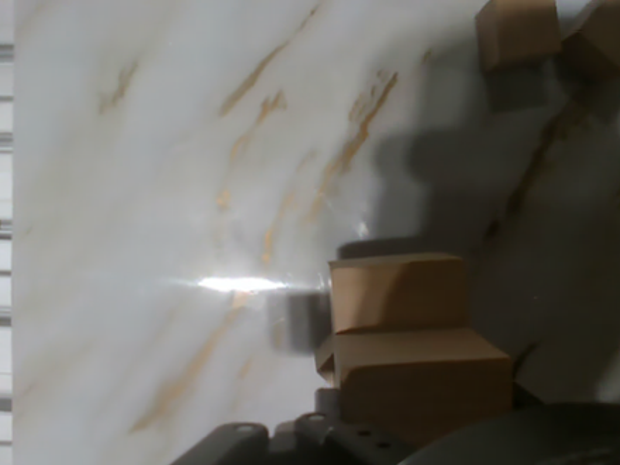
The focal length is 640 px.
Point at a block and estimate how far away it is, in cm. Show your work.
Position in the image: (399, 293)
Endpoints: (331, 297), (466, 289)
Apparent span = √((466 - 331)² + (297 - 289)²) = 135 px
Actual span ≈ 5.0 cm
Distance from the camera = focal length × actual span / apparent span = 640 × 5.0 / 135 = 23.7 cm
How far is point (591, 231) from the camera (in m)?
0.332
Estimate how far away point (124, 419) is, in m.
0.336
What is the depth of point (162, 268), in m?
0.332
